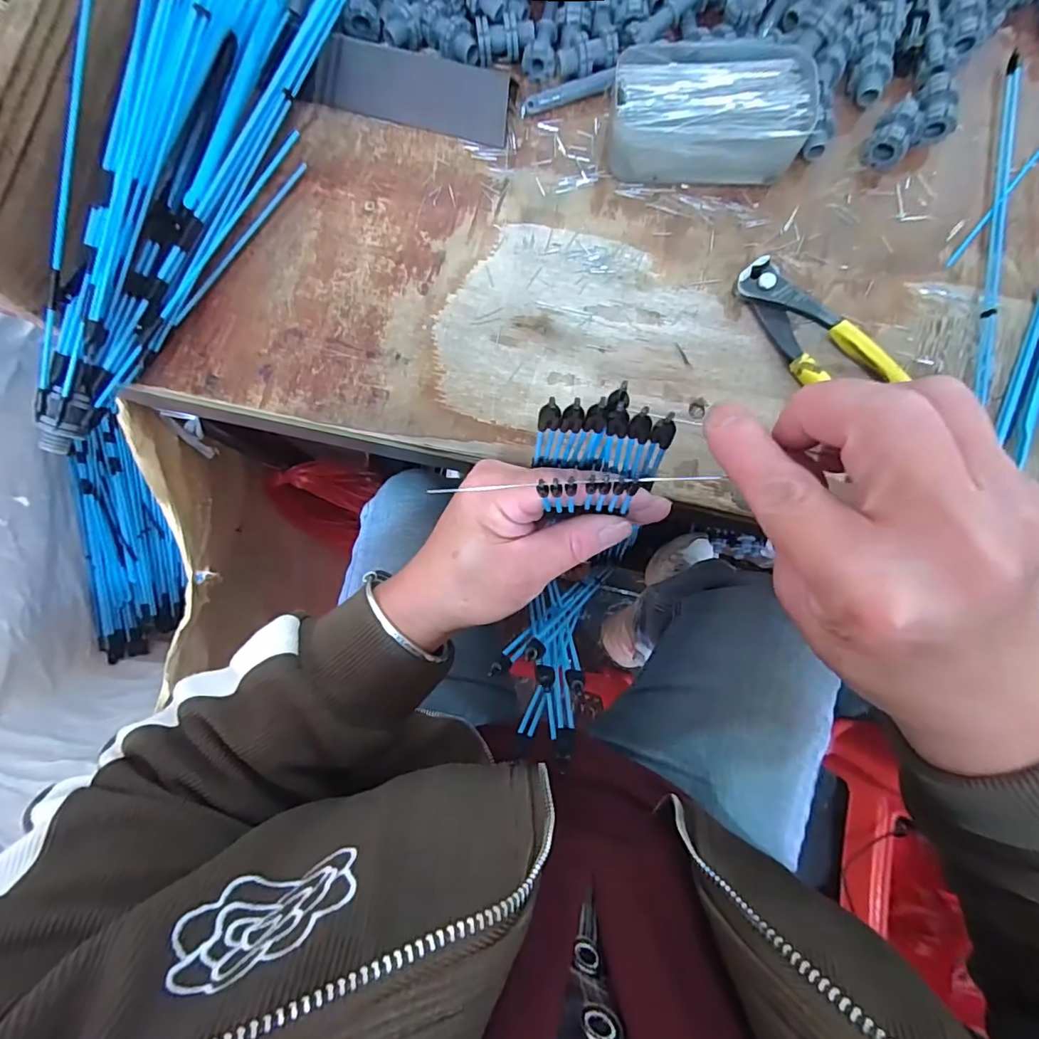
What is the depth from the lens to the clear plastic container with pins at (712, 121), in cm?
32.3
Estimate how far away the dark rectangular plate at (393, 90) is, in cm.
33.3
